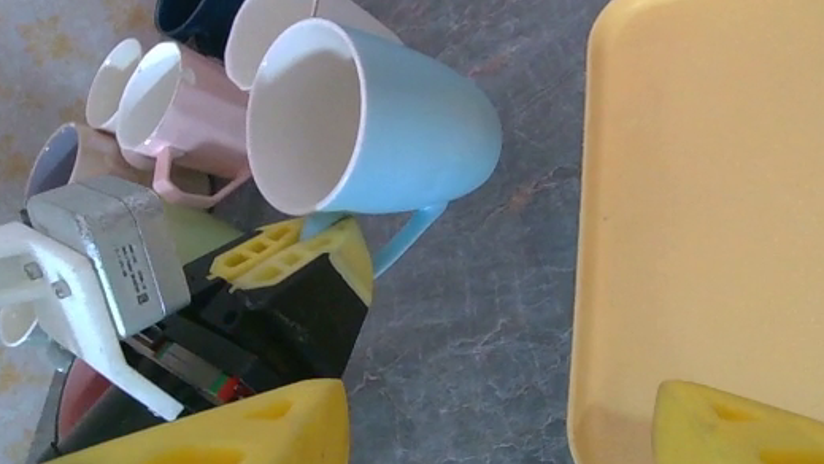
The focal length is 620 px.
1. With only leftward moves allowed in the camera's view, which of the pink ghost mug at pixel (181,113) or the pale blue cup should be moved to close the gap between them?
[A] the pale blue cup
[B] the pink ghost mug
[A] the pale blue cup
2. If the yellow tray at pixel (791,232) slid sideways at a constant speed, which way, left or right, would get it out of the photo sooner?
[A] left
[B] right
[B] right
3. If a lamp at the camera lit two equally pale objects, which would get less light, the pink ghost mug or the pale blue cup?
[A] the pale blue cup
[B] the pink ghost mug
[B] the pink ghost mug
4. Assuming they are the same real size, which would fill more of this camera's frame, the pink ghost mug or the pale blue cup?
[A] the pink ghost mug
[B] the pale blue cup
[B] the pale blue cup
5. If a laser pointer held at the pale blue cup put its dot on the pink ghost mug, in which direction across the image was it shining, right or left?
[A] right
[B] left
[B] left
